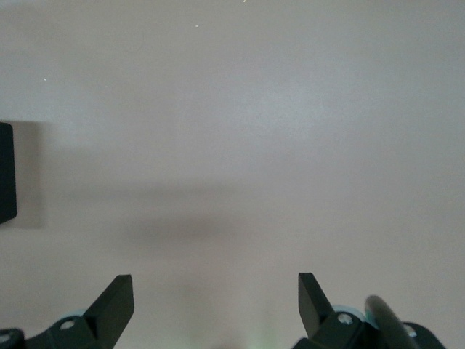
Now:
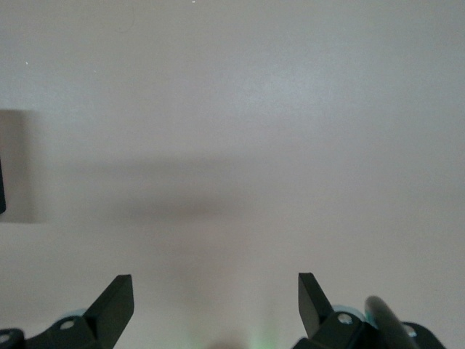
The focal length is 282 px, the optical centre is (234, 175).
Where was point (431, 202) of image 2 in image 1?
[416, 207]
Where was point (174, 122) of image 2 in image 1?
[178, 133]
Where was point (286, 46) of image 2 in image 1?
[280, 64]
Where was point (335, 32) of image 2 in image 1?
[324, 53]
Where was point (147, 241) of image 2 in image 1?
[150, 245]
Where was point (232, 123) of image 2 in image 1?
[232, 134]
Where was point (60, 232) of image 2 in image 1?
[67, 236]
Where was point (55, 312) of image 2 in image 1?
[58, 317]
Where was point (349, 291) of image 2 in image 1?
[344, 294]
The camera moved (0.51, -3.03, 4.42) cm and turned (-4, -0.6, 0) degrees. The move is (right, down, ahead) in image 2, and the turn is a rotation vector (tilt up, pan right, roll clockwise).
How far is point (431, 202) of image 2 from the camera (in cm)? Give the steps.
Same point in image 1: (416, 207)
Lens distortion: small
Without the rotation = (416, 207) rotated by (4, 0.6, 0) degrees = (419, 187)
Parallax in y = 187 - 202 = -15 px
Pixels from centre = 187 - 175 = 12 px
Depth = (focal length * move down - pixels from centre * move ahead) / parallax = (282 * (-3.03) - 12 * 4.42) / (-15) = (-854.46 - 53.04) / (-15) = -907.5 / (-15) = 60.5 cm
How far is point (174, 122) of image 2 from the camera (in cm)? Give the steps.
Same point in image 1: (178, 133)
Lens distortion: small
Without the rotation = (178, 133) rotated by (4, 0.6, 0) degrees = (180, 113)
Parallax in y = 113 - 122 = -9 px, too small to triangulate
Depth ~ 59.0 cm
